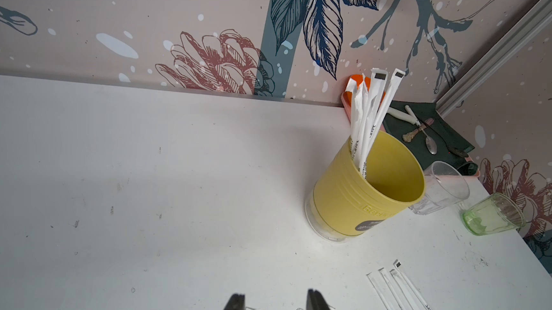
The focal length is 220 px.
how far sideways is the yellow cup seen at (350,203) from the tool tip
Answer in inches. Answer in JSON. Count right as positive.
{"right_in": 3.8}
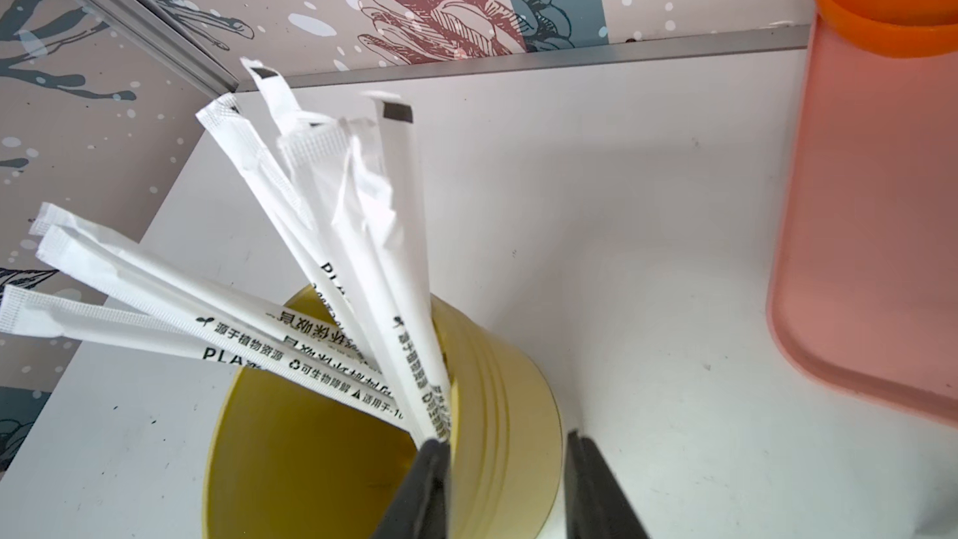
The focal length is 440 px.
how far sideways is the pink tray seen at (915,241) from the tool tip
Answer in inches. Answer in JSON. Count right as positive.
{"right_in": 8.7}
